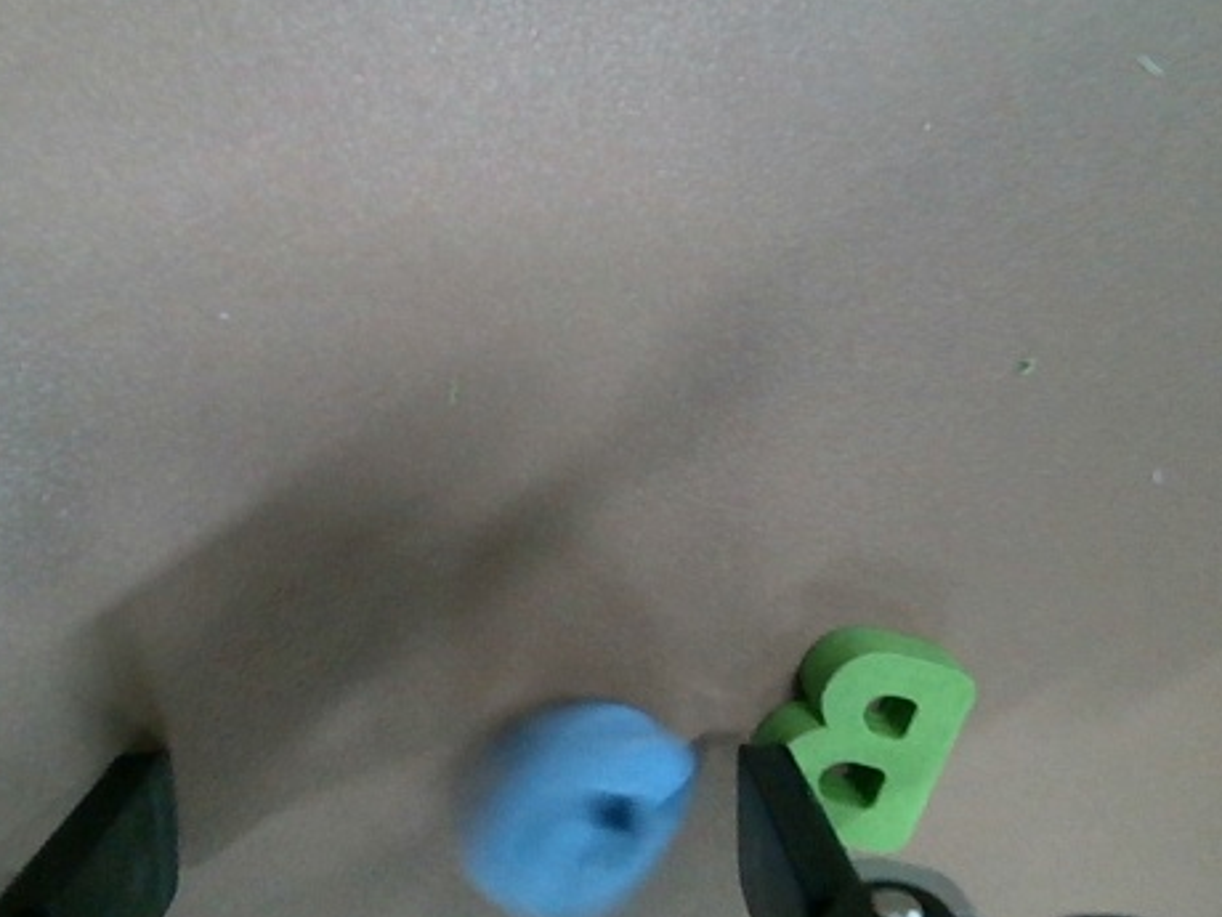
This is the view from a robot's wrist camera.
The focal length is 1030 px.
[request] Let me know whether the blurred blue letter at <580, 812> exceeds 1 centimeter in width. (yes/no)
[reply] Yes
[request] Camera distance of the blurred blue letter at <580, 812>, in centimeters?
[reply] 14.5
